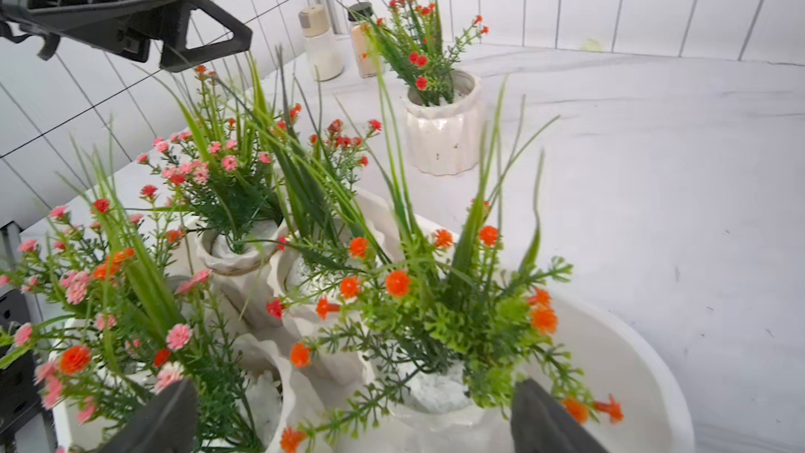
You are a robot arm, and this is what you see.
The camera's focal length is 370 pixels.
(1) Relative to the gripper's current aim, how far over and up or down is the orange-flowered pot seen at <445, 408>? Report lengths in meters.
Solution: Right 0.043 meters, down 0.080 meters
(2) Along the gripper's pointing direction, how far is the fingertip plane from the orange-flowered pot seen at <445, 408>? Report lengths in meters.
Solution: 0.053 meters
